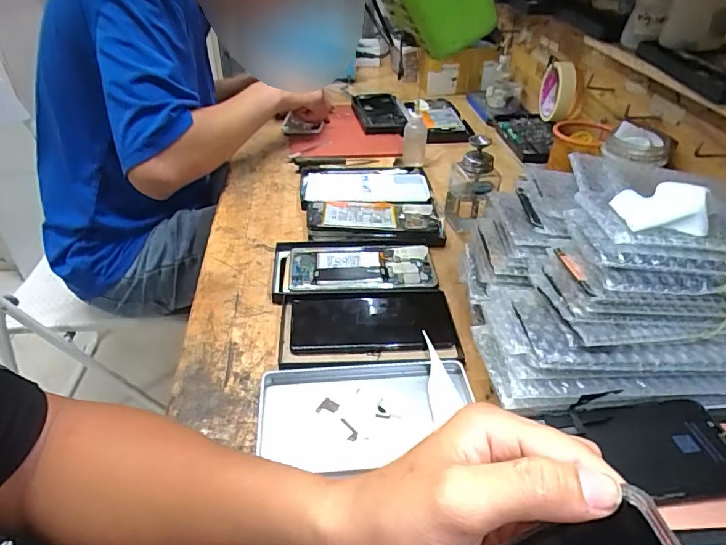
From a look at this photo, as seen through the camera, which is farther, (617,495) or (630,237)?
(630,237)

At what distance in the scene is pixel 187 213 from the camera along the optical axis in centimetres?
78.3

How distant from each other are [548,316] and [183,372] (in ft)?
1.042

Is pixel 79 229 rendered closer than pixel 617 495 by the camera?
No

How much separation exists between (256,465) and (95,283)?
2.015 feet

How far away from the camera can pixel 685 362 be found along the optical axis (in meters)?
0.334

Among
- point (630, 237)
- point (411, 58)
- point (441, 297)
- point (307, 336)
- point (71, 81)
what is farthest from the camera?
point (411, 58)

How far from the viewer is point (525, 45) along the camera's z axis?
91.9 centimetres

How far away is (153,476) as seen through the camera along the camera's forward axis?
27.6 centimetres

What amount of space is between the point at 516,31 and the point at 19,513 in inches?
40.21

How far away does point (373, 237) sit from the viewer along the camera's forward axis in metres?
0.584

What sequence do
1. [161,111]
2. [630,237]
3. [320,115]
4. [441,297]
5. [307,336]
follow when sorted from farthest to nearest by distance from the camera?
[320,115] → [161,111] → [441,297] → [307,336] → [630,237]

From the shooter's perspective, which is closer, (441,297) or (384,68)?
(441,297)

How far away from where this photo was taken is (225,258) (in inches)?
22.14

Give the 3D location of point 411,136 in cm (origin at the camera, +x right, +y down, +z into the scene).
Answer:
(7.8, -21.9, 77.0)

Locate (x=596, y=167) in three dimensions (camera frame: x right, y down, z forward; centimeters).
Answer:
(22.1, -10.0, 45.2)

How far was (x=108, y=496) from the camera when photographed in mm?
278

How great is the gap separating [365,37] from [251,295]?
0.762 m

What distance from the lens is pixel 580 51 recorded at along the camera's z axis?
0.708 meters

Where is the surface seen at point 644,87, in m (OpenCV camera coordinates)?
(0.356, -0.233, 0.602)

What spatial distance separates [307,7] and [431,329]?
0.756 meters

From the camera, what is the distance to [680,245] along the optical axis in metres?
0.321

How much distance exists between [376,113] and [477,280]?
56.4 centimetres
